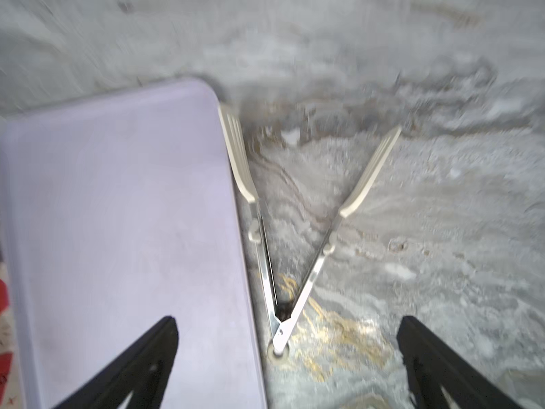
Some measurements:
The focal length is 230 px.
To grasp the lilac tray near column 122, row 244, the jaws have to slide left.
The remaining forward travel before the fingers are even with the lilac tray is 147 mm.
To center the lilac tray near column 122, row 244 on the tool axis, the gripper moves 197 mm left and 70 mm down.
